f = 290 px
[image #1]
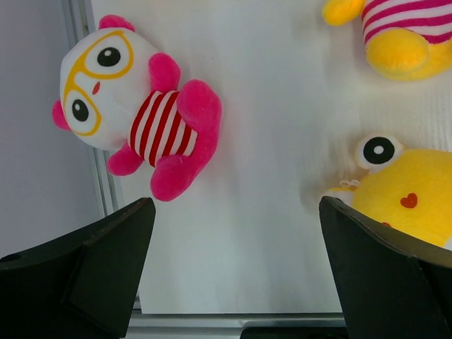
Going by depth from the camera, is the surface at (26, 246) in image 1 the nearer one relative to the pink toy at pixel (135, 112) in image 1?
no

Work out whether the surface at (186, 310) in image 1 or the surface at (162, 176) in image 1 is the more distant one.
surface at (186, 310) in image 1

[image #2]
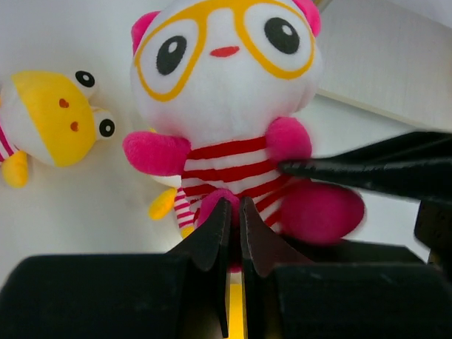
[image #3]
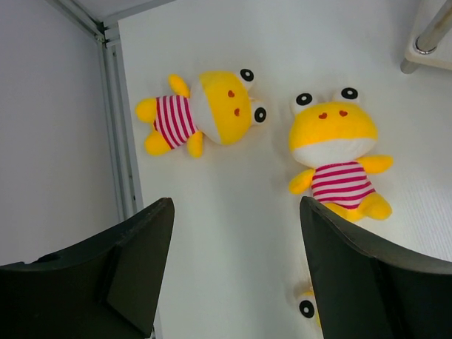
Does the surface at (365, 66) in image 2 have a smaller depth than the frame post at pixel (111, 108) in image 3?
yes

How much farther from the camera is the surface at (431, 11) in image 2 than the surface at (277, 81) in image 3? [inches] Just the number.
3.5

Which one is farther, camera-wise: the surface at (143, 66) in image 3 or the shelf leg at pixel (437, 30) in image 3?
surface at (143, 66) in image 3

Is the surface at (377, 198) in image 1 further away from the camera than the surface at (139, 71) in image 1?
no

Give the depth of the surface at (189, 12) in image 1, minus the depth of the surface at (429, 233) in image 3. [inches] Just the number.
-3.7

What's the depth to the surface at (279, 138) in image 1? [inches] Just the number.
12.1

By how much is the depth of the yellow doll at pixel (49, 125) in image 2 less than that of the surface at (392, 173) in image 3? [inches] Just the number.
4.1

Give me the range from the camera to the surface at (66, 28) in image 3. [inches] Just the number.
21.5

